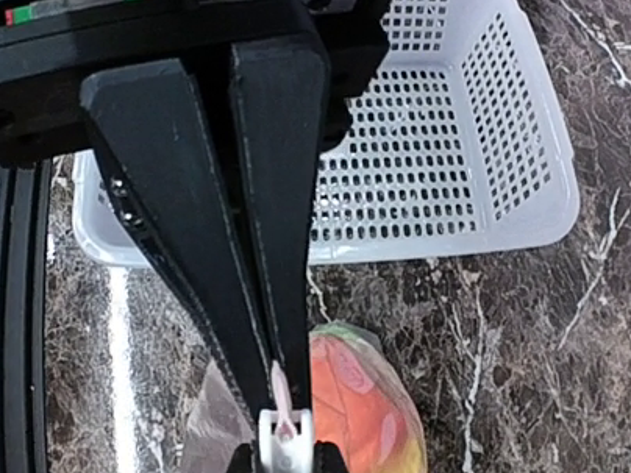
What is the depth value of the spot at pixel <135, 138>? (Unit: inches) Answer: Approximately 3.5 inches.
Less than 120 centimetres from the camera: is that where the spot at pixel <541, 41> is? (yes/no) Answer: Yes.
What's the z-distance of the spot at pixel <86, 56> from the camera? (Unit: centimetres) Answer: The spot at pixel <86, 56> sits about 8.6 centimetres away.
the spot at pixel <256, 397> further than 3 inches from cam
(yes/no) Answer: Yes.
